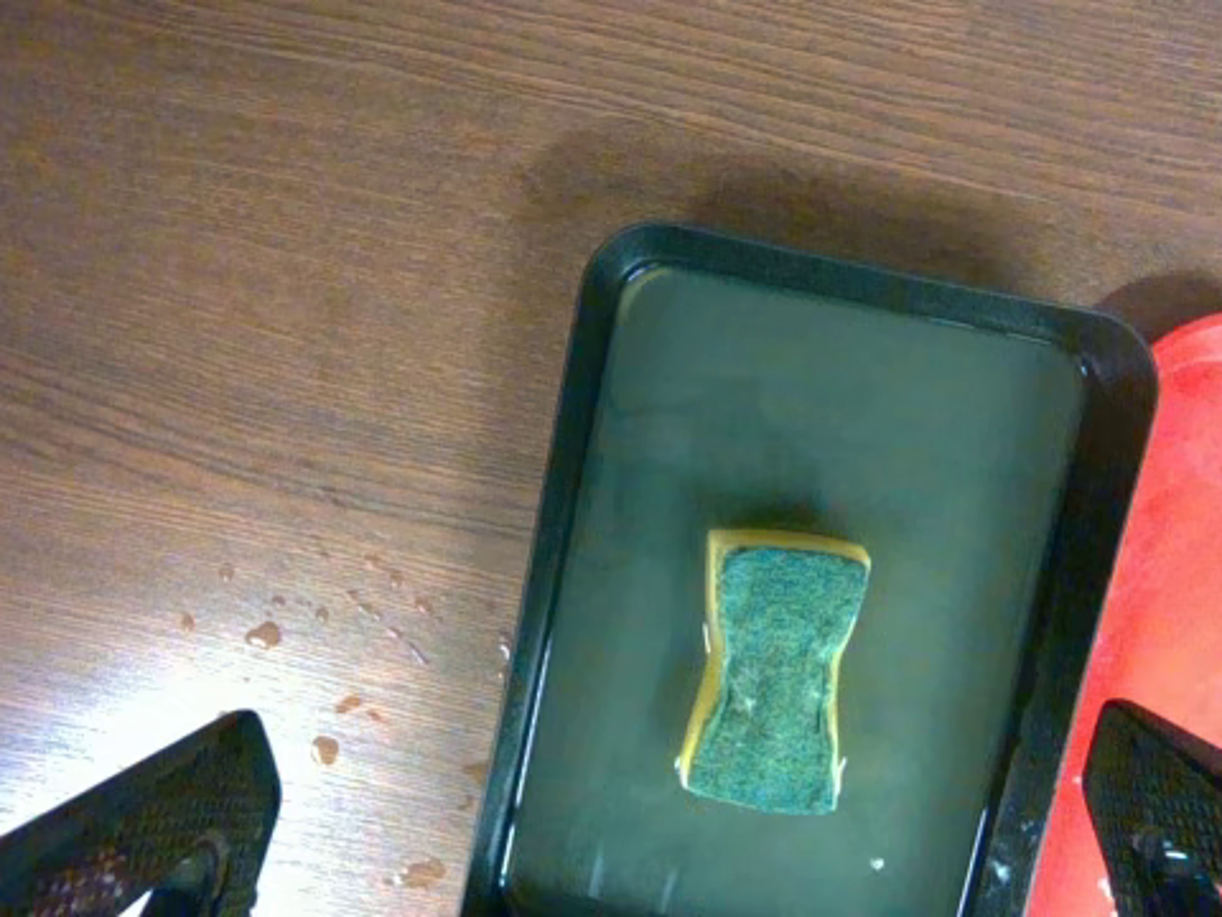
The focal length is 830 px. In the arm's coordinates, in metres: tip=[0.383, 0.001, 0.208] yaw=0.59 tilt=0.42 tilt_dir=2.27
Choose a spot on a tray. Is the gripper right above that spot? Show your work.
Tray: pixel (805, 393)
Spot straight below the gripper: (713, 536)
Offset right in the image ≈ 0.033 m
Offset up in the image ≈ 0.051 m
Image right, in the arm's axes = (cos(yaw), sin(yaw)) = (cos(0.59), sin(0.59)) = (0.831, 0.556)
Image up, in the arm's axes = (-sin(yaw), cos(yaw)) = (-0.556, 0.831)
Move = offset right · image right + offset up · image up = 0.033 · (0.831, 0.556) + 0.051 · (-0.556, 0.831) = (-0.001, 0.061) m
Goal = tip + move = (0.383, 0.001) + (-0.001, 0.061) = (0.382, 0.062) m
Distance to move = √((-0.001)² + 0.061²) = 0.061 m
Lined up (within 0.02 m)? 0.061 ≥ 0.02, so no
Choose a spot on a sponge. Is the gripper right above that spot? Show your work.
Sponge: pixel (762, 762)
Spot straight below the gripper: (713, 536)
Offset right in the image ≈ 0.018 m
Offset up in the image ≈ -0.079 m
Image right, in the arm's axes = (cos(yaw), sin(yaw)) = (cos(0.59), sin(0.59)) = (0.831, 0.556)
Image up, in the arm's axes = (-sin(yaw), cos(yaw)) = (-0.556, 0.831)
Move = offset right · image right + offset up · image up = 0.018 · (0.831, 0.556) + (-0.079) · (-0.556, 0.831) = (0.059, -0.056) m
Goal = tip + move = (0.383, 0.001) + (0.059, -0.056) = (0.442, -0.055) m
Distance to move = √(0.059² + (-0.056)²) = 0.081 m
Lined up (within 0.02 m)? 0.081 ≥ 0.02, so no
